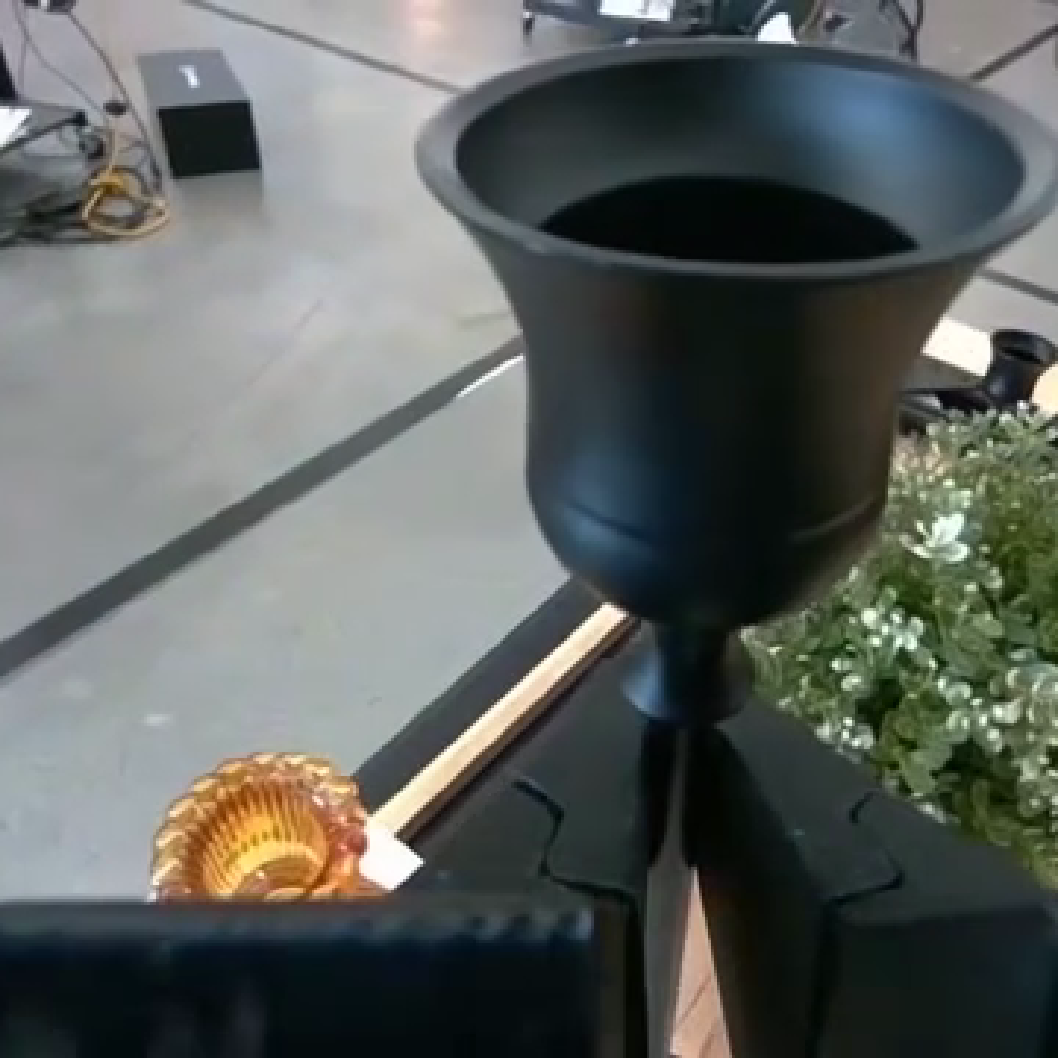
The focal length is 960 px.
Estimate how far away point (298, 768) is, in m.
0.184
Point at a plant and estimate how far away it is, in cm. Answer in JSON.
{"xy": [1056, 677], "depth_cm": 25.8}
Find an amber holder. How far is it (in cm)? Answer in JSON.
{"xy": [265, 830], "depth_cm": 17.5}
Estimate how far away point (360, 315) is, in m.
2.322
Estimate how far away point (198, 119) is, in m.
2.754
